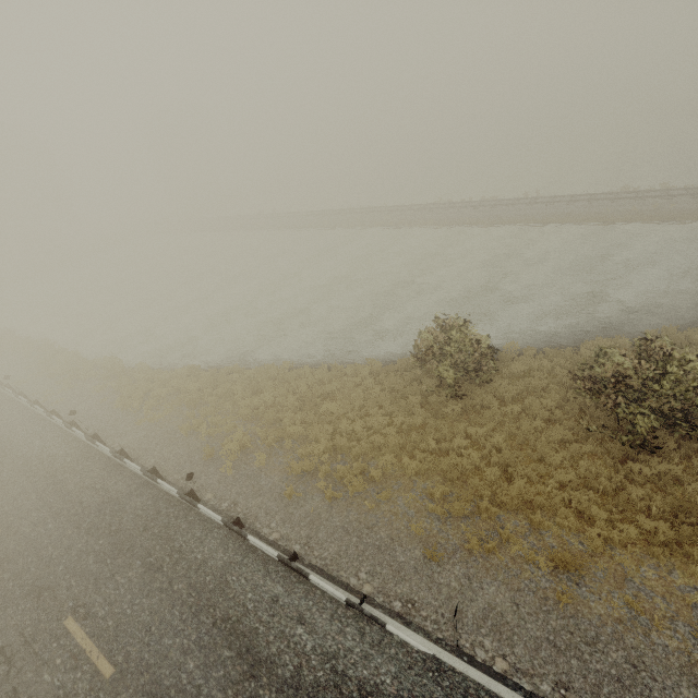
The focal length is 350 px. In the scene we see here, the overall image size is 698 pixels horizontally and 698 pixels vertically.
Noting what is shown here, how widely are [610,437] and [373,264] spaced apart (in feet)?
65.8

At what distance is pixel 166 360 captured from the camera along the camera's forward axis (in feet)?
66.5

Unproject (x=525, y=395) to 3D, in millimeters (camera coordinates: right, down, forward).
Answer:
(6336, 1667, 12555)

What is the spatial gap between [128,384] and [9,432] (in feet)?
18.2

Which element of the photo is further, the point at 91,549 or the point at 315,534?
the point at 91,549

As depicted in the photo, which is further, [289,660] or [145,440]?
[145,440]

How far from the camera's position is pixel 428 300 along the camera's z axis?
20531mm

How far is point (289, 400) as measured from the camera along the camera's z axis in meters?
14.0

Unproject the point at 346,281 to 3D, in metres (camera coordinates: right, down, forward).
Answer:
(-0.20, -4.87, 25.36)

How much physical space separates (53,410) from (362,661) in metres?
16.6

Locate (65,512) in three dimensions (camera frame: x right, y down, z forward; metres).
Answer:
(-9.41, 5.42, 11.61)

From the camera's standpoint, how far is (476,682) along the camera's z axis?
21.4ft

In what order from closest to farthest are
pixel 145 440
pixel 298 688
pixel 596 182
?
pixel 298 688
pixel 145 440
pixel 596 182

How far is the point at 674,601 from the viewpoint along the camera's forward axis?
705cm

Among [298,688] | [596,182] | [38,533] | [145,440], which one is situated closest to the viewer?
[298,688]

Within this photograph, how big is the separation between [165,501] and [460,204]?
1297 inches

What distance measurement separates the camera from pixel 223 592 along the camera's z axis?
8602 mm

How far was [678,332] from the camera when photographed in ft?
43.1

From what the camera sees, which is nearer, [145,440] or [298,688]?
[298,688]

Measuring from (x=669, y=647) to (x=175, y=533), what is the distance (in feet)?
38.3
